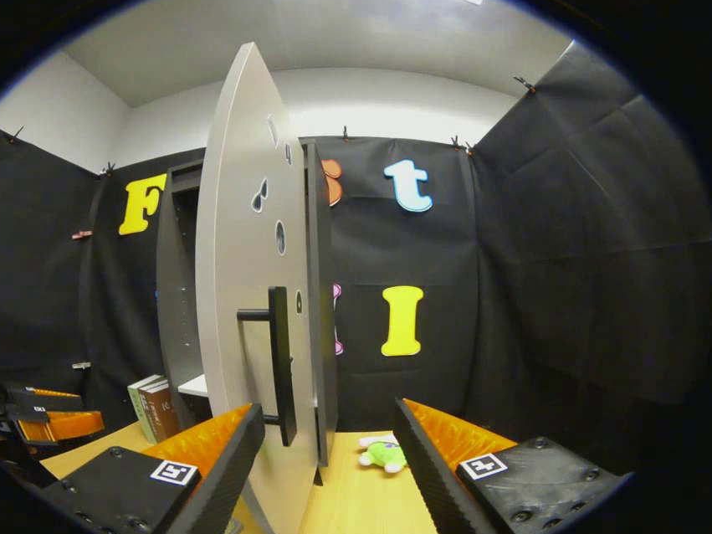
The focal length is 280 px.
the spot at pixel x=433, y=416 range from camera (m) = 0.12
the spot at pixel x=376, y=439 z distance from camera (m) = 0.65
far object the spot at pixel x=252, y=161 vs the spot at pixel x=103, y=273 = spot at pixel x=103, y=273
farther from viewpoint the spot at pixel x=390, y=89 vs the spot at pixel x=179, y=144 = spot at pixel x=390, y=89
the spot at pixel x=154, y=112 camera distance (m) = 0.99
d(the spot at pixel x=179, y=144, the spot at pixel x=252, y=161) (m) = 1.26
